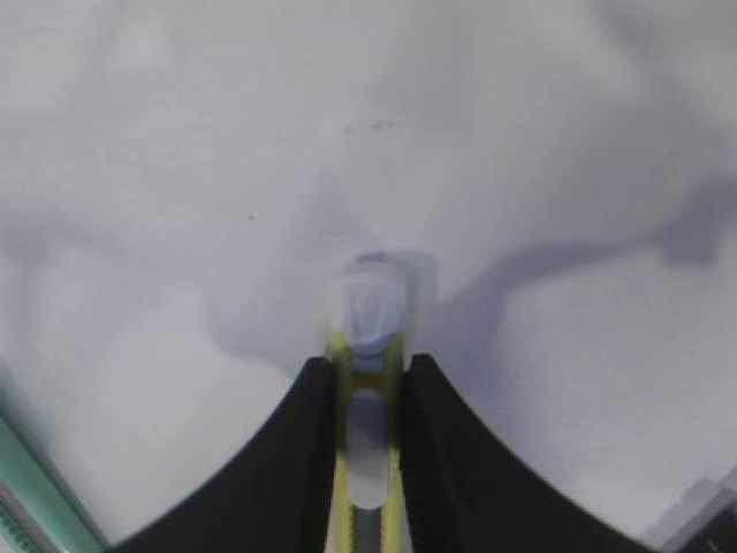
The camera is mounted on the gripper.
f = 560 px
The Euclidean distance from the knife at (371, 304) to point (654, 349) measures 0.062m.
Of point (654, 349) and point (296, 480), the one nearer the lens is point (296, 480).
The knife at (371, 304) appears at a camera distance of 0.113m.
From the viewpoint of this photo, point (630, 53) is 0.105m away.
